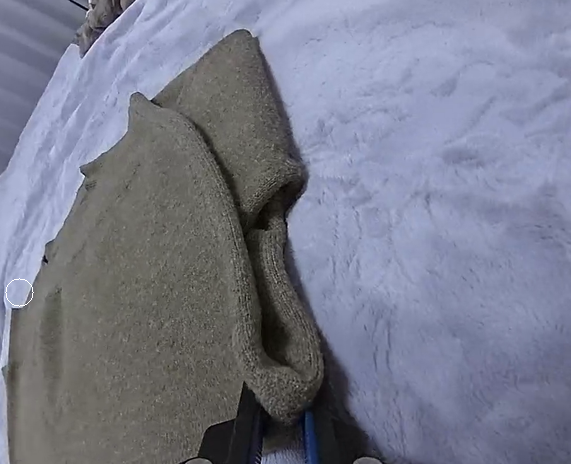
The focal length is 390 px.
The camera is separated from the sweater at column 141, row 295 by nineteen centimetres.
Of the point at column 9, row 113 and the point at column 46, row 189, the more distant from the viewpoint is the point at column 9, row 113.
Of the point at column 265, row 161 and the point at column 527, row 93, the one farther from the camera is the point at column 265, row 161.
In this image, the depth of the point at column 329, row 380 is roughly eleven centimetres.
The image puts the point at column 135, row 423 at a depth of sixteen centimetres.
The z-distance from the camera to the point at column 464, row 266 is nine centimetres.
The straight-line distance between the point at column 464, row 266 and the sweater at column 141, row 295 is sixteen centimetres.
